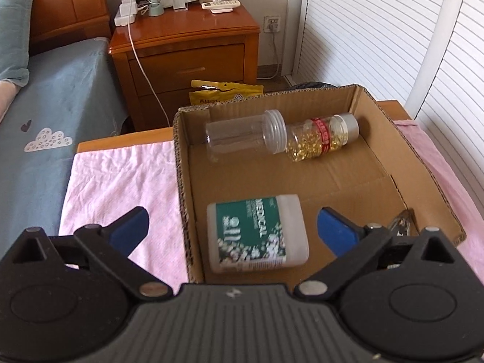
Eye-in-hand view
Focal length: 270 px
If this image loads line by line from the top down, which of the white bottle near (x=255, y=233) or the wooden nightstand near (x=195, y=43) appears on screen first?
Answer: the wooden nightstand
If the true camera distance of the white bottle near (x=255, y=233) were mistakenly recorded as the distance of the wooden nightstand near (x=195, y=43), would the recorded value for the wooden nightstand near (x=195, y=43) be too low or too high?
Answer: too low
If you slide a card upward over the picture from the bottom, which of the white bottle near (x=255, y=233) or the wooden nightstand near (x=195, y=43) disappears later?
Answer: the wooden nightstand
